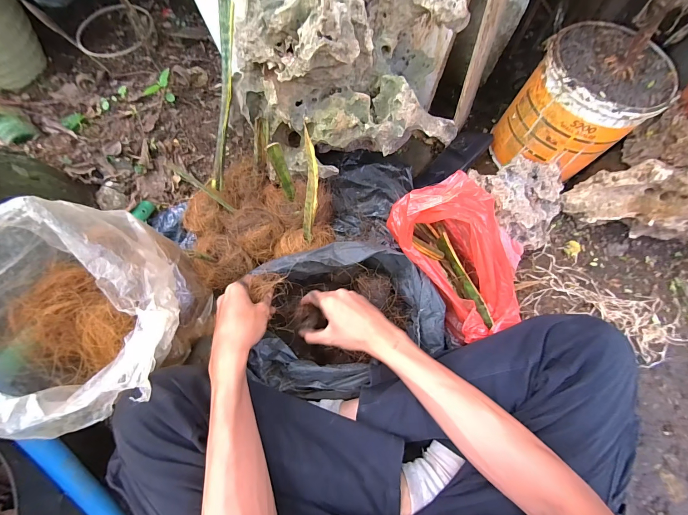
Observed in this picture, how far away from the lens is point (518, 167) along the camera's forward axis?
51.6cm

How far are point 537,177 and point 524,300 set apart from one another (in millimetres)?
220

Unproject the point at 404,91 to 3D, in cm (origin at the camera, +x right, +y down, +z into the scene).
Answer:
(9.0, -24.9, 46.1)

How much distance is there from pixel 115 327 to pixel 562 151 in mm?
700

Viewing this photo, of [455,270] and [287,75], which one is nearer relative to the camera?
[287,75]

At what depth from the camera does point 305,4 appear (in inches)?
14.45

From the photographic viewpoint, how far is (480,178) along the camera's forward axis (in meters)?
0.535

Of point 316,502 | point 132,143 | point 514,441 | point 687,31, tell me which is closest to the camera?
point 514,441

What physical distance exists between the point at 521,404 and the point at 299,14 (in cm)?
55.3

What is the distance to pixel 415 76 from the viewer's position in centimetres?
52.3

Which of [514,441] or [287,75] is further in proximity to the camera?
[287,75]

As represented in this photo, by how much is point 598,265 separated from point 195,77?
944 millimetres

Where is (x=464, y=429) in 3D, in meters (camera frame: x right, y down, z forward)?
(0.138, 0.197, 0.352)

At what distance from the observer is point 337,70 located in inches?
16.70

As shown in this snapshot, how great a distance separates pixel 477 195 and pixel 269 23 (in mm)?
342

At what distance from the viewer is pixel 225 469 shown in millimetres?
317

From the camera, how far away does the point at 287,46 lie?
398 mm

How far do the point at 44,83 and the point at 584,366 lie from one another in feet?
3.680

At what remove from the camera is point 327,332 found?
0.442m

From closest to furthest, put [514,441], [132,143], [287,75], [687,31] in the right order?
[514,441] < [287,75] < [687,31] < [132,143]

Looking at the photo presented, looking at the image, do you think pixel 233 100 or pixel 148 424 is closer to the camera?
pixel 148 424

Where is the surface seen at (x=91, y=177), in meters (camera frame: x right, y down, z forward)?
(-0.487, -0.154, 0.594)

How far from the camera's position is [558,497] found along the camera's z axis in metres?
0.292
